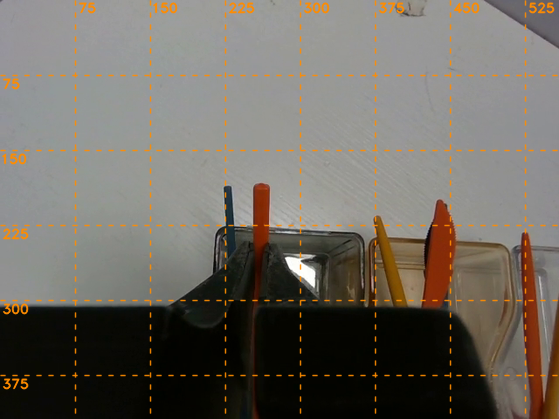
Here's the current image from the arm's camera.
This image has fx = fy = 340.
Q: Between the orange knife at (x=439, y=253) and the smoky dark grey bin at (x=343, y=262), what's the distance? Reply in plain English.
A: In the real scene, the orange knife at (x=439, y=253) and the smoky dark grey bin at (x=343, y=262) are separated by 0.058 metres, point to point.
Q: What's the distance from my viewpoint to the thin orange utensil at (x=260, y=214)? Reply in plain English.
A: The estimated depth of the thin orange utensil at (x=260, y=214) from the camera is 0.131 metres.
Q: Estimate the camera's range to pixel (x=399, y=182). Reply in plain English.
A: Relative to the camera, pixel (x=399, y=182) sits at a depth of 0.264 metres.
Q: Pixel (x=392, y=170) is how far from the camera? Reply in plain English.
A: The distance between the lens and pixel (x=392, y=170) is 0.266 metres.
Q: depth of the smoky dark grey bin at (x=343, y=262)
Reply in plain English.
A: From the lens, the smoky dark grey bin at (x=343, y=262) is about 0.214 metres away.
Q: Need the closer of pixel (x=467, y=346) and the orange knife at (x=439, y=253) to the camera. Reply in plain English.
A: Of pixel (x=467, y=346) and the orange knife at (x=439, y=253), the shallower in depth is pixel (x=467, y=346).
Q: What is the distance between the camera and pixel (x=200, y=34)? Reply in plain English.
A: The image puts pixel (x=200, y=34) at a depth of 0.283 metres.
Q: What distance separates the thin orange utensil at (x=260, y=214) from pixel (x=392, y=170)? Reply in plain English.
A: The thin orange utensil at (x=260, y=214) and pixel (x=392, y=170) are 0.170 metres apart.
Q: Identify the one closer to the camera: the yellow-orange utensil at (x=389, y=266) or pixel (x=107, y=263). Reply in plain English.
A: Of the yellow-orange utensil at (x=389, y=266) and pixel (x=107, y=263), the lower depth value goes to the yellow-orange utensil at (x=389, y=266).
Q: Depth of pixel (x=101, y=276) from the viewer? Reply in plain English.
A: The image puts pixel (x=101, y=276) at a depth of 0.235 metres.
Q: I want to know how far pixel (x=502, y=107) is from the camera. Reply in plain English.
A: The distance from the camera to pixel (x=502, y=107) is 0.286 metres.
